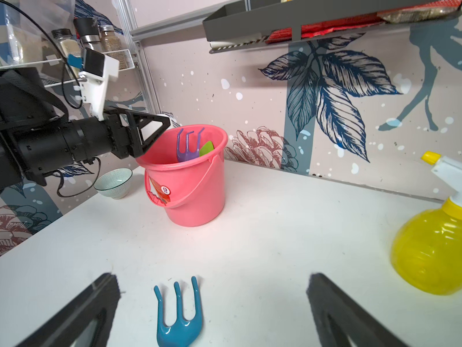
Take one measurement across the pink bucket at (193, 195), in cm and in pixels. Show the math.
Physical size ≈ 23.9 cm
Edge pixels: (178, 224), (183, 126)
Size in pixels = √((183 - 178)² + (224 - 126)²) = 98 px
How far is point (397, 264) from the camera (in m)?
0.324
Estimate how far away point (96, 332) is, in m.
0.082
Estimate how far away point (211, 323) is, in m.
0.308
